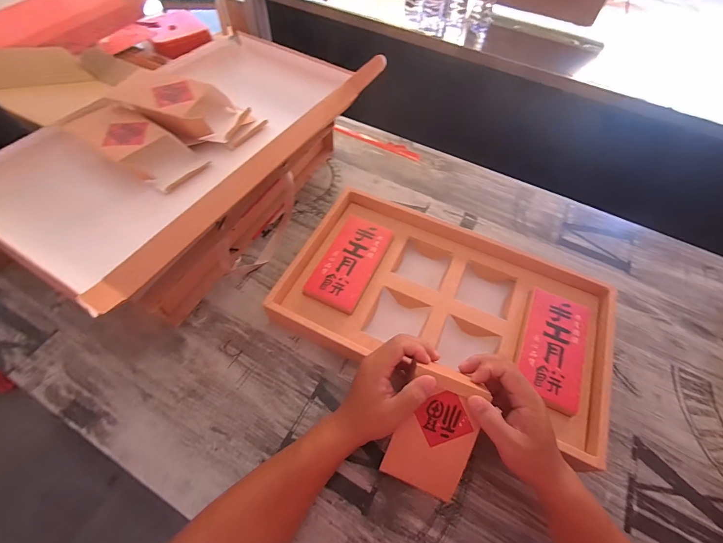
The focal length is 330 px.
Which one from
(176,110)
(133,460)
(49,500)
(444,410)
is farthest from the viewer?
(49,500)

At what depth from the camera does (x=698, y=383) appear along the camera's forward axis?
507 millimetres

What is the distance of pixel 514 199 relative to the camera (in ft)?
2.33

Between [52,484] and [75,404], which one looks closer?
[75,404]

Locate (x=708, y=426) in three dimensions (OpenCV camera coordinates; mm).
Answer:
(501, 223, 475)

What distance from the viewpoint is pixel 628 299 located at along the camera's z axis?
585 millimetres

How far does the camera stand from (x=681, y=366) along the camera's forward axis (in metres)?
0.52

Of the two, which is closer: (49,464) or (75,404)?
(75,404)

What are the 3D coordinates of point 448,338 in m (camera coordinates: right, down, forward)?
(0.141, 0.108, 0.538)

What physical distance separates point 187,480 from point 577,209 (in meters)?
0.83

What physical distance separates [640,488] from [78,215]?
0.83m

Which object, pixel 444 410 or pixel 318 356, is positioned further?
pixel 318 356

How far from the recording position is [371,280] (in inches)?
21.22

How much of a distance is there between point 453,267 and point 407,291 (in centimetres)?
9.8

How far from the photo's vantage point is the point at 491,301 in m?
0.58

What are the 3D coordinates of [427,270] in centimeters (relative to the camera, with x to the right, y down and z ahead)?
(12.2, -0.2, 61.3)

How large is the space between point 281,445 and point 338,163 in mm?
568

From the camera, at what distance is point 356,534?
15.64 inches

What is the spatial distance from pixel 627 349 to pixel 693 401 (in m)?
0.10

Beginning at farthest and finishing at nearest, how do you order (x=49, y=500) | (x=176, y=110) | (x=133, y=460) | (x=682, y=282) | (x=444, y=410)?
(x=49, y=500), (x=682, y=282), (x=176, y=110), (x=133, y=460), (x=444, y=410)

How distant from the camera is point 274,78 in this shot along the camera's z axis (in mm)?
641

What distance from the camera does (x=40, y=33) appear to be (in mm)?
845

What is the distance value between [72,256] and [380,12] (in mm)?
1026
